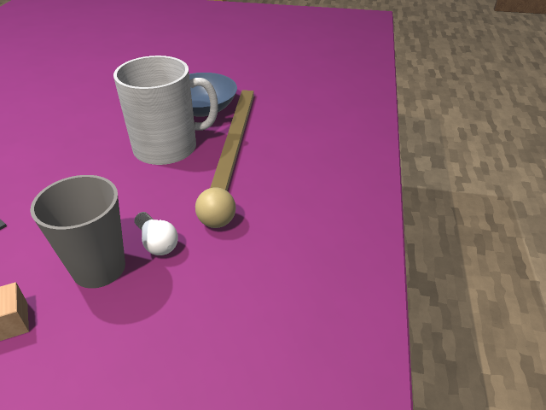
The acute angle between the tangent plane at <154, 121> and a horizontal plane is 89°.
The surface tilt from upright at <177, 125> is 1°.
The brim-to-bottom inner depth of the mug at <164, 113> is 10.2 cm.
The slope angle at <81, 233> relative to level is 83°.
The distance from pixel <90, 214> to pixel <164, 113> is 15.7 cm.
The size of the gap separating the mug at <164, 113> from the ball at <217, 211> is 10.5 cm.
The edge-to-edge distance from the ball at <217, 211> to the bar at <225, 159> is 1.5 cm.
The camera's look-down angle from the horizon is 41°.
